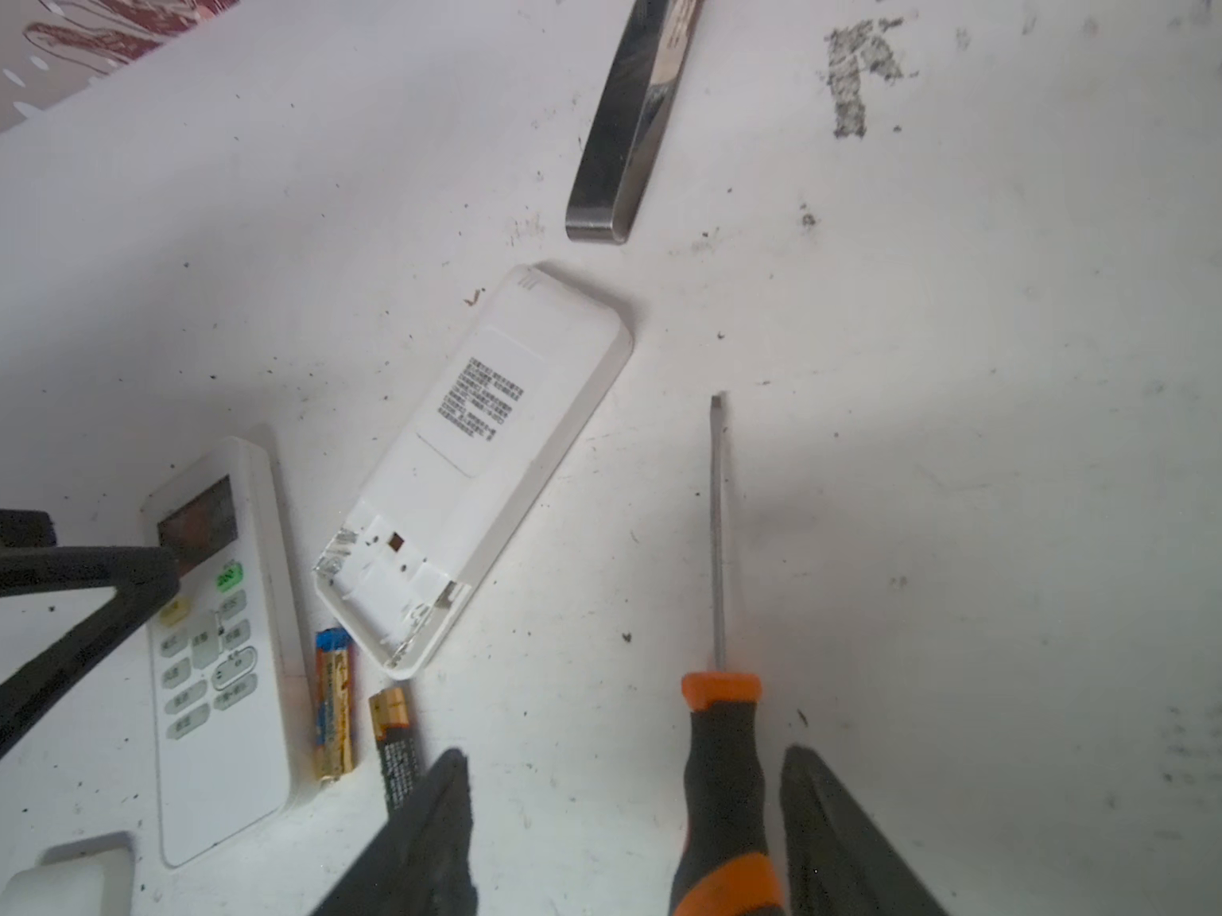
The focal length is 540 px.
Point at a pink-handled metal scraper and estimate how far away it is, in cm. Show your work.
Position in the image: (637, 124)
Edge pixels: (597, 107), (665, 129)
Apparent size = sqrt((665 - 597)^2 + (129 - 107)^2) = 71 px
Physical size: about 2.5 cm
Depth = focal length * physical size / apparent size = 540 * 2.5 / 71 = 19.0 cm
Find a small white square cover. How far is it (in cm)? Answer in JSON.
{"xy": [66, 901], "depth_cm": 18.0}
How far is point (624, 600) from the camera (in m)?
0.16
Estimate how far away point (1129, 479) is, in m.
0.13
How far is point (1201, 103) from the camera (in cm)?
14.3
